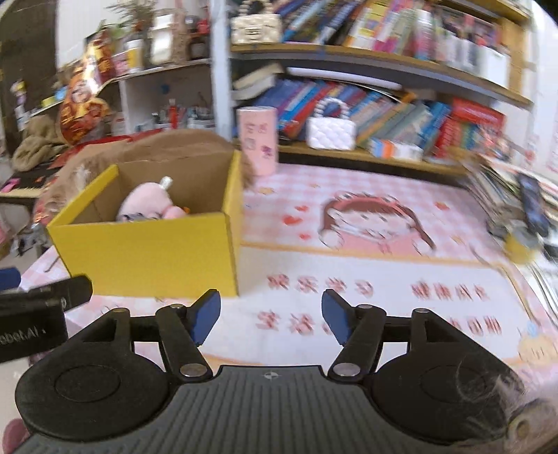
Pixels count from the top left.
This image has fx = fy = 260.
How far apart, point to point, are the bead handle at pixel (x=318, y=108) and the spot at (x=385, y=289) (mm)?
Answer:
517 millimeters
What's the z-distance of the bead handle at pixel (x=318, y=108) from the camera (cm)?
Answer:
63.3 centimeters
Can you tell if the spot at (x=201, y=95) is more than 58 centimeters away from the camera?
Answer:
Yes
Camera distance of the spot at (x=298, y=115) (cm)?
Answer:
69.1 centimeters
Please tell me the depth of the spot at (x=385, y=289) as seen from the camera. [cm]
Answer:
31.3 centimeters
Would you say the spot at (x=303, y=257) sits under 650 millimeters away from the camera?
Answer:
Yes
